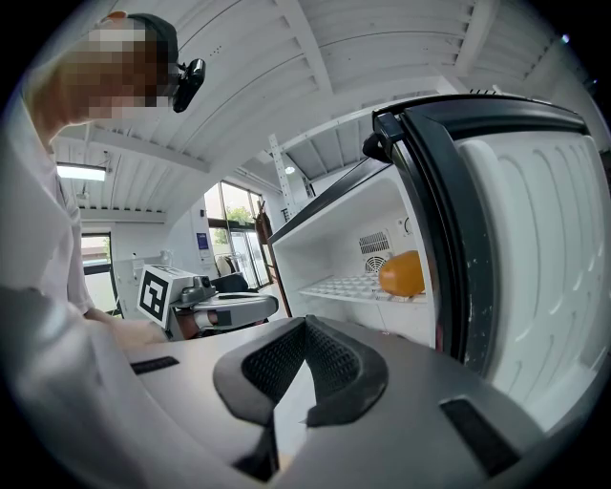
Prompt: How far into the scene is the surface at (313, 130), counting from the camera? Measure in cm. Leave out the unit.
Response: 71.4

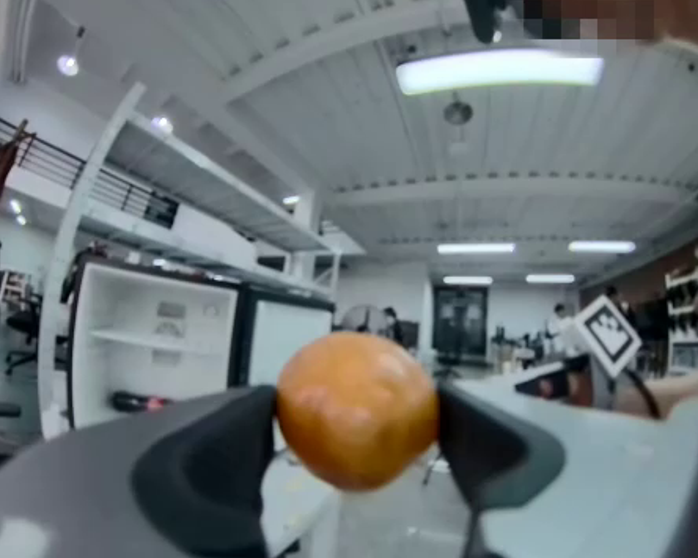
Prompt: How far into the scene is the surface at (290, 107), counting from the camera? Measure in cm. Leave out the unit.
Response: 173.5

